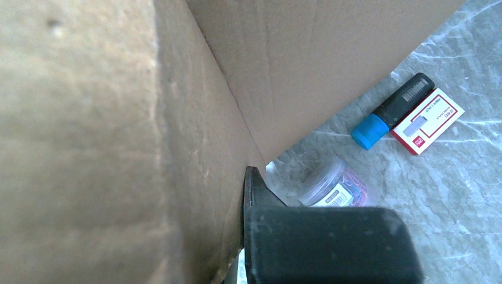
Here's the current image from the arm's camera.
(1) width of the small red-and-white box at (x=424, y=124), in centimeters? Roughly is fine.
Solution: 4 cm
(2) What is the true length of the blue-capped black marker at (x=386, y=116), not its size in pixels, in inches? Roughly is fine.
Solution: 4 in
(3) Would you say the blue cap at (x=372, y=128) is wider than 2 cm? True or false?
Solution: true
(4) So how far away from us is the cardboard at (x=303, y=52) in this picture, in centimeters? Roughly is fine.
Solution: 10 cm
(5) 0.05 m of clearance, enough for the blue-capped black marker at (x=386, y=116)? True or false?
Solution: true
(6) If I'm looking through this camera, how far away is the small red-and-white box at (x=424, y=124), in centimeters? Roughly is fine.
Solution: 27 cm
